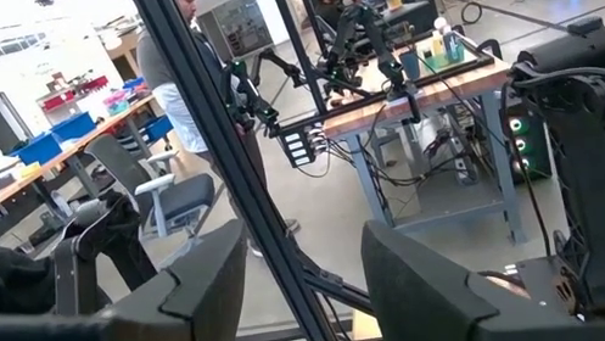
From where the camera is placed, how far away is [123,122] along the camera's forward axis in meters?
4.287

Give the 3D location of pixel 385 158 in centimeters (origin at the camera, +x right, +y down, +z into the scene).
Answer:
(58.4, -8.2, 288.0)

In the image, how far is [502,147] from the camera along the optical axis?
70.95 inches

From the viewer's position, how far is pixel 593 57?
0.387 metres

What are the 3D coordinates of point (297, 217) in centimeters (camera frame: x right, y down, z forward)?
(-4.1, 33.9, 287.2)

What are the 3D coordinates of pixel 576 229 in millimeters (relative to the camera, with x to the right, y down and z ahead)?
(308, 67, 469)

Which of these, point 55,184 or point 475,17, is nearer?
point 55,184

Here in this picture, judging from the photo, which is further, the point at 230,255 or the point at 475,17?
the point at 475,17

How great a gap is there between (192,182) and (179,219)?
0.349 meters

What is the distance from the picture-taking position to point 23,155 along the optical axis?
3273 millimetres

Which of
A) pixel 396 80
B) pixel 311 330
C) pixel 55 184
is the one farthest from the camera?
pixel 55 184

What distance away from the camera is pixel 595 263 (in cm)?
46.4

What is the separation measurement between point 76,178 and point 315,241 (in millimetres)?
2638

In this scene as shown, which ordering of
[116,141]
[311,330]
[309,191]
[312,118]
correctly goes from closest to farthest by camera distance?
[311,330] < [312,118] < [116,141] < [309,191]

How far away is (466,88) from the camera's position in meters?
1.633

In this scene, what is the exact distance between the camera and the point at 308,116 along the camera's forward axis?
1979mm

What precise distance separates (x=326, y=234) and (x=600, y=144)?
2163mm

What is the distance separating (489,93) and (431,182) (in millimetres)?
622

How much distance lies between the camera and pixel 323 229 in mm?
2589

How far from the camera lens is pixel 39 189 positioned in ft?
10.855

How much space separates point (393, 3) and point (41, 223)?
3607 millimetres

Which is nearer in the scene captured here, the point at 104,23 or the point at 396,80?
the point at 396,80

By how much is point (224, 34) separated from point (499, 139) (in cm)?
394.1
